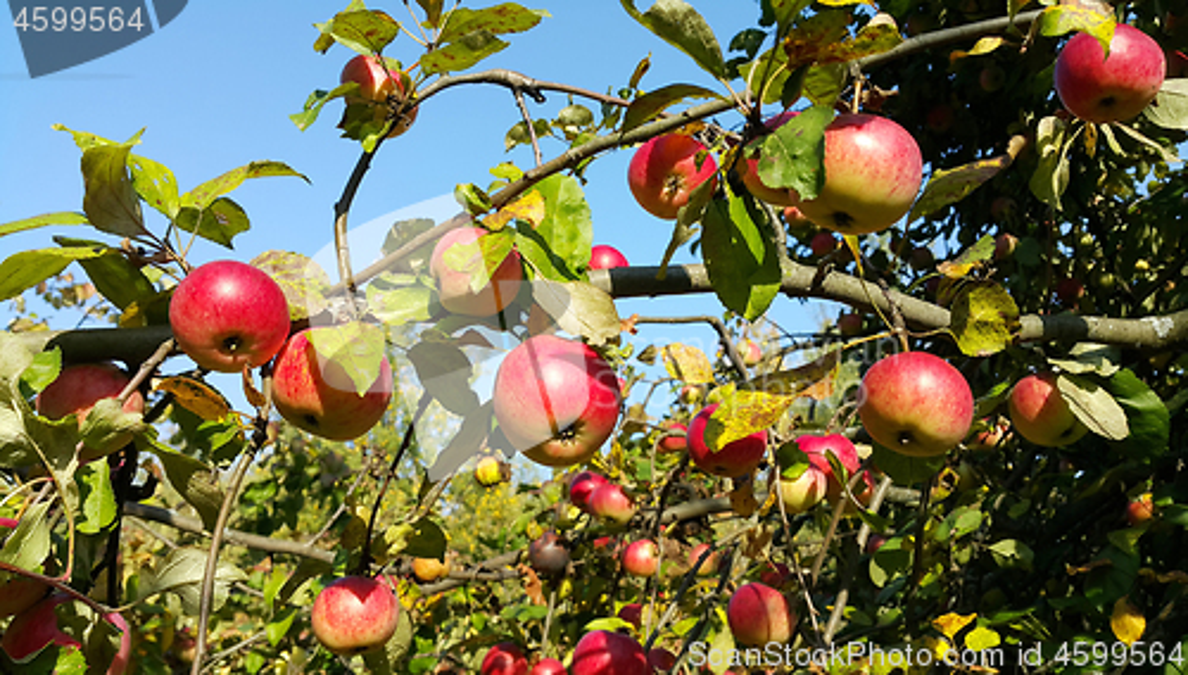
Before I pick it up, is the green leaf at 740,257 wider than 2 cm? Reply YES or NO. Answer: YES
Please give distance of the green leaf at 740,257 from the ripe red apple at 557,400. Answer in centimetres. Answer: 13.1
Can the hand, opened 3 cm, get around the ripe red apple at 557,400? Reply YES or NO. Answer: NO
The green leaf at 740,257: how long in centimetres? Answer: 6.4
